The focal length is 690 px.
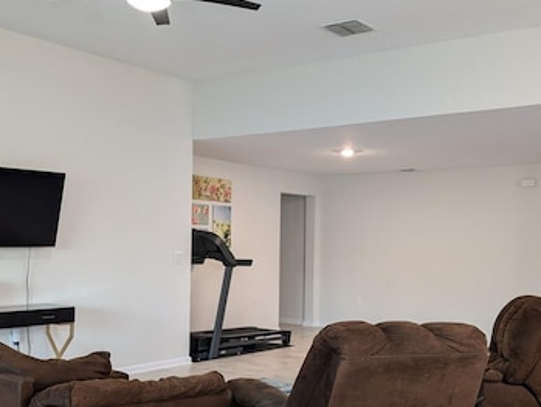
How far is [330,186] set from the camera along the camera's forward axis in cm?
1106

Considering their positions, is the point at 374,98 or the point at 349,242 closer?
the point at 374,98

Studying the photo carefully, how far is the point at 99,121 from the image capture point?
6.60m

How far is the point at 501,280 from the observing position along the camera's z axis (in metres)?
9.26

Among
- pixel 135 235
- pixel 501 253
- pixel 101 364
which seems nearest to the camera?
pixel 101 364

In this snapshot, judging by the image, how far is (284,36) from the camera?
5.75 metres

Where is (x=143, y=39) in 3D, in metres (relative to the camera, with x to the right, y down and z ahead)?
(-1.07, -1.38, 5.93)

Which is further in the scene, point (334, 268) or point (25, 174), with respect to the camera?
point (334, 268)

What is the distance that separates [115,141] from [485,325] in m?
5.59

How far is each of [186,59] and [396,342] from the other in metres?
4.43

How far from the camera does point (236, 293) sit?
9515 mm

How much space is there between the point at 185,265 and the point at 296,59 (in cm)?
250

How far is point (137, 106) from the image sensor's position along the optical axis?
6930 mm

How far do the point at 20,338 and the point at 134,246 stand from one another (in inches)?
57.9

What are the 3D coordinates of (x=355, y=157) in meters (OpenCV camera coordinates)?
(1.06, -0.57, 8.59)

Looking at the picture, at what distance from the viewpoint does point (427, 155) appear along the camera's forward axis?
8350 millimetres

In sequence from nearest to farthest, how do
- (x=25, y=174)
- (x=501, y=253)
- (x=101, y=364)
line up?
1. (x=101, y=364)
2. (x=25, y=174)
3. (x=501, y=253)

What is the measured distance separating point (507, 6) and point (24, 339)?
4.63m

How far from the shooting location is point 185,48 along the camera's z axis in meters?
6.17

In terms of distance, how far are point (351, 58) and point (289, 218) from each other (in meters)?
5.36

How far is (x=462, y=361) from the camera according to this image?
2870mm

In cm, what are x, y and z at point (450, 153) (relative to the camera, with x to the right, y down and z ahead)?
(213, -58, 820)

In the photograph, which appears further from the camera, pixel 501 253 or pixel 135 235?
pixel 501 253
